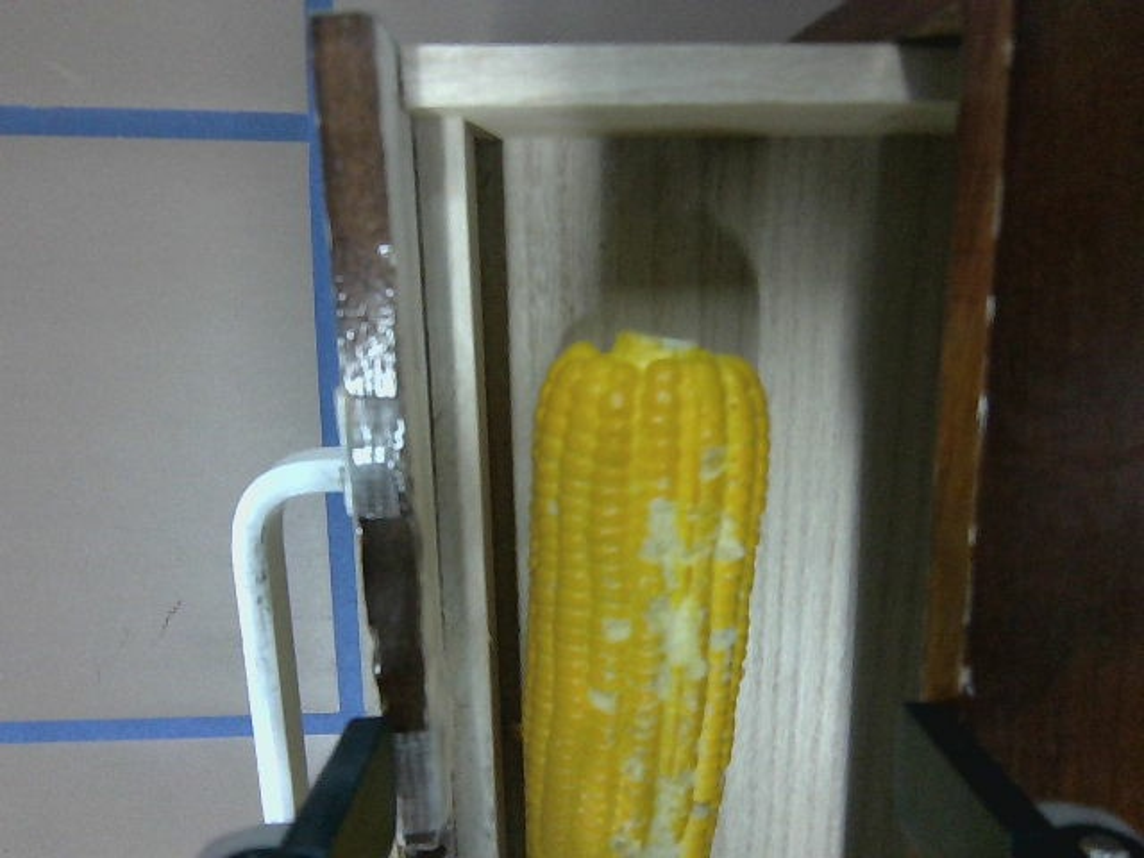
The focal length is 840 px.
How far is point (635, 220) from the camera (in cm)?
17.8
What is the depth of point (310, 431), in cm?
33.8
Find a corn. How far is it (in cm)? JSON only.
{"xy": [649, 451], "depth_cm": 14.8}
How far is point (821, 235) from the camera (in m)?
0.182
